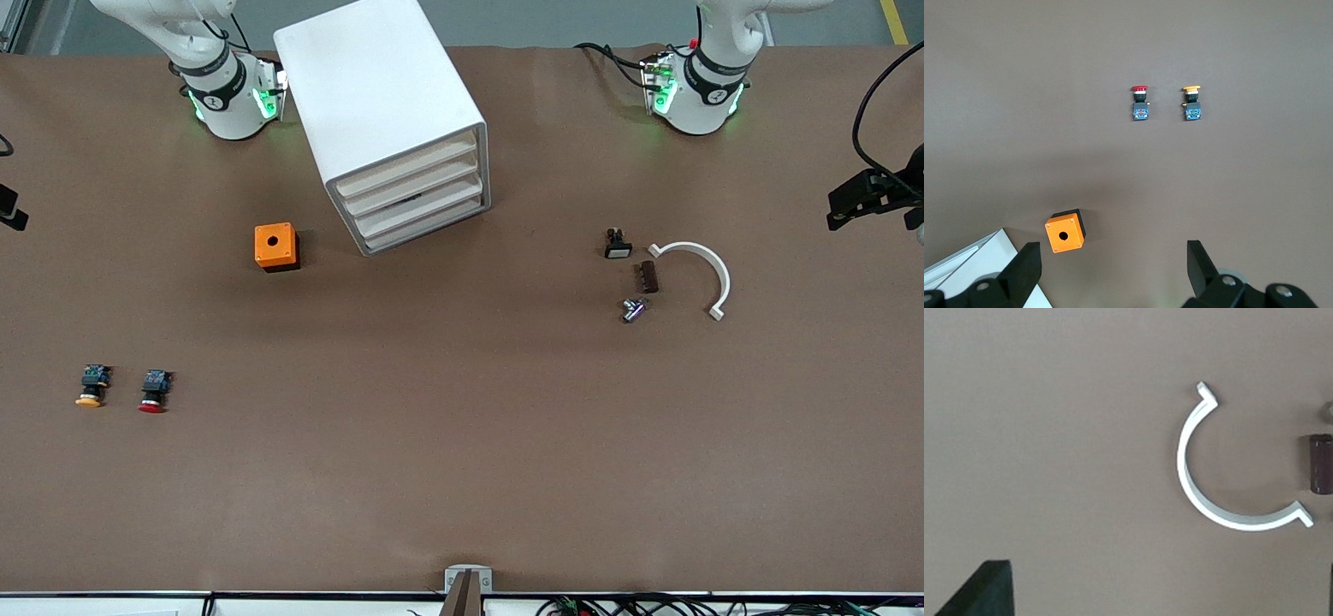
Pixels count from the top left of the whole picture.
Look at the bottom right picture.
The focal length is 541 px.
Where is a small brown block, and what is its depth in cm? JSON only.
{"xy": [1321, 464], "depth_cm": 58.2}
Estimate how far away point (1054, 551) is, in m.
0.64
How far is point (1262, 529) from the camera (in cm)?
60.5
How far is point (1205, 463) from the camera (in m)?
0.61
